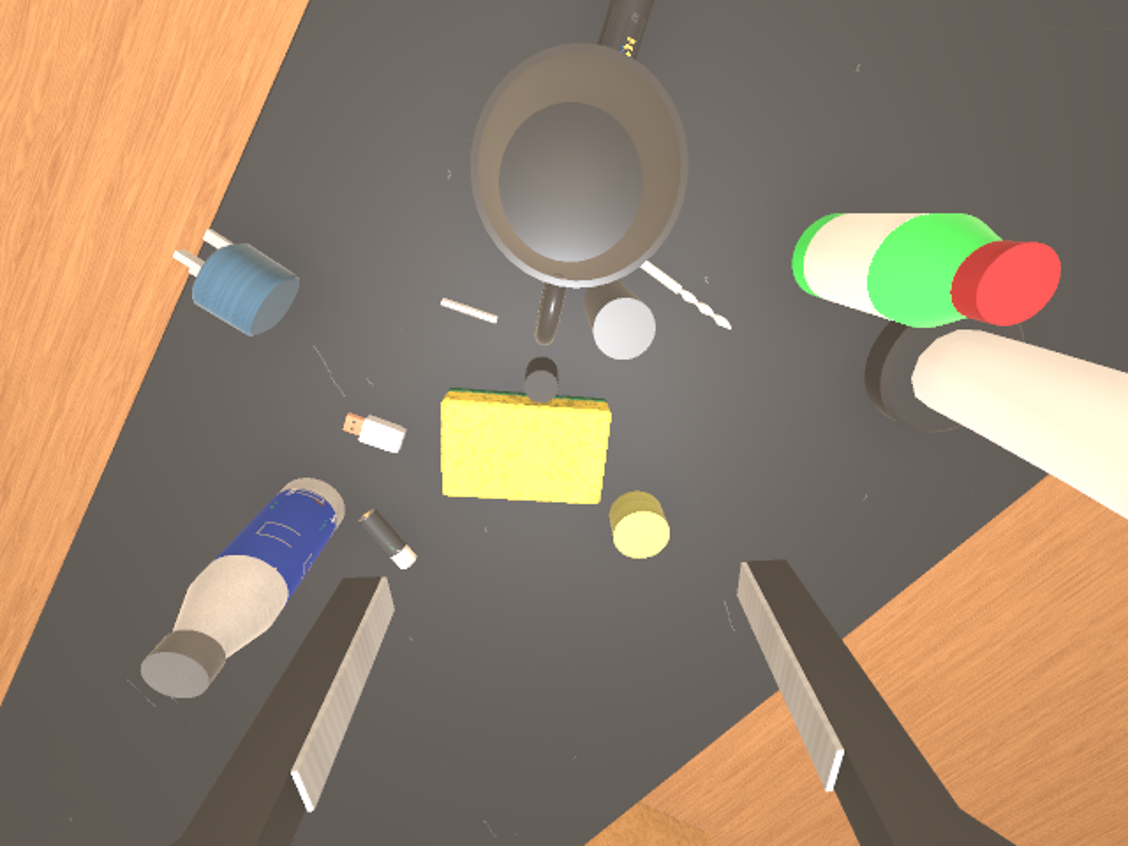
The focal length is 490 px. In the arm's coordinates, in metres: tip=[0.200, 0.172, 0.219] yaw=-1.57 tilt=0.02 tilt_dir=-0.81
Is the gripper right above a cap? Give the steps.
Cap: at (541, 379)
Going straight down, the gripper lands at: (554, 343)
Offset right in the picture ≈ -0.009 m
Offset up in the picture ≈ -0.014 m
Picture right, in the arm's axes = (cos(yaw), sin(yaw)) = (cos(-1.57), sin(-1.57)) = (0.001, -1.000)
Picture up, in the arm's axes = (-sin(yaw), cos(yaw)) = (1.000, 0.001)
Move = offset right × picture right + offset up × picture up = -0.009 × (0.001, -1.000) + (-0.014) × (1.000, 0.001) = (-0.014, 0.009) m
Goal = tip + move = (0.200, 0.172) + (-0.014, 0.009) = (0.186, 0.181) m
Distance to move = √((-0.014)² + 0.009²) = 0.017 m
Lined up (within 0.02 m)? 0.017 < 0.02, so yes
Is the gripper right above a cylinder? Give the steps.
Cylinder: at (619, 319)
Going straight down, the gripper lands at: (554, 343)
Offset right in the picture ≈ 0.032 m
Offset up in the picture ≈ 0.029 m
Picture right, in the arm's axes = (cos(yaw), sin(yaw)) = (cos(-1.57), sin(-1.57)) = (0.001, -1.000)
Picture up, in the arm's axes = (-sin(yaw), cos(yaw)) = (1.000, 0.001)
Move = offset right × picture right + offset up × picture up = 0.032 × (0.001, -1.000) + 0.029 × (1.000, 0.001) = (0.029, -0.032) m
Goal = tip + move = (0.200, 0.172) + (0.029, -0.032) = (0.229, 0.140) m
Distance to move = √(0.029² + (-0.032)²) = 0.043 m
Lined up (within 0.02 m)? 0.043 ≥ 0.02, so no
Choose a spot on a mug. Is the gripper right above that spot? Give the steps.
Mug: at (578, 170)
Going straight down, the gripper lands at: (554, 343)
Offset right in the picture ≈ 0.019 m
Offset up in the picture ≈ 0.099 m
Picture right, in the arm's axes = (cos(yaw), sin(yaw)) = (cos(-1.57), sin(-1.57)) = (0.001, -1.000)
Picture up, in the arm's axes = (-sin(yaw), cos(yaw)) = (1.000, 0.001)
Move = offset right × picture right + offset up × picture up = 0.019 × (0.001, -1.000) + 0.099 × (1.000, 0.001) = (0.099, -0.019) m
Goal = tip + move = (0.200, 0.172) + (0.099, -0.019) = (0.299, 0.153) m
Distance to move = √(0.099² + (-0.019)²) = 0.101 m
Lined up (within 0.02 m)? 0.101 ≥ 0.02, so no
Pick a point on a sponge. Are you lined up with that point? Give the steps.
Sponge: at (524, 446)
Going straight down, the gripper lands at: (554, 343)
Offset right in the picture ≈ -0.024 m
Offset up in the picture ≈ -0.061 m
Picture right, in the arm's axes = (cos(yaw), sin(yaw)) = (cos(-1.57), sin(-1.57)) = (0.001, -1.000)
Picture up, in the arm's axes = (-sin(yaw), cos(yaw)) = (1.000, 0.001)
Move = offset right × picture right + offset up × picture up = -0.024 × (0.001, -1.000) + (-0.061) × (1.000, 0.001) = (-0.061, 0.024) m
Goal = tip + move = (0.200, 0.172) + (-0.061, 0.024) = (0.139, 0.196) m
Distance to move = √((-0.061)² + 0.024²) = 0.066 m
Lined up (within 0.02 m)? 0.066 ≥ 0.02, so no
